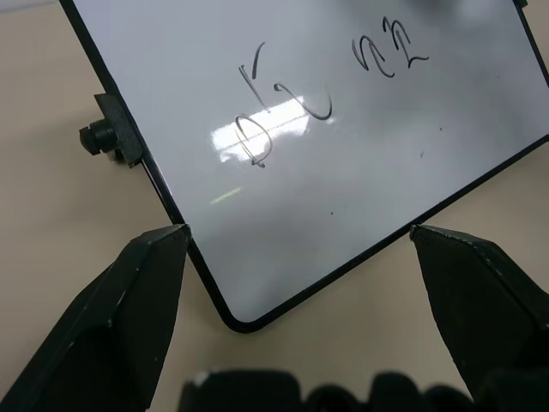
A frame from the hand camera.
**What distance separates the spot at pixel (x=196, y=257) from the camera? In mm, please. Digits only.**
152

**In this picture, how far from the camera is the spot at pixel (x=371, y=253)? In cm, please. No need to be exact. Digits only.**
18

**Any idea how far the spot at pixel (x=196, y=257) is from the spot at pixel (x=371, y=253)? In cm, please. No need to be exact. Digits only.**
9

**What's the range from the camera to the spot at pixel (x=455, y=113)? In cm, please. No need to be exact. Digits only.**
21

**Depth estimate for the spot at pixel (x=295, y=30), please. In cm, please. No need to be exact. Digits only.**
18

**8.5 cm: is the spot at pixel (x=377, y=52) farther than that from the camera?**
yes

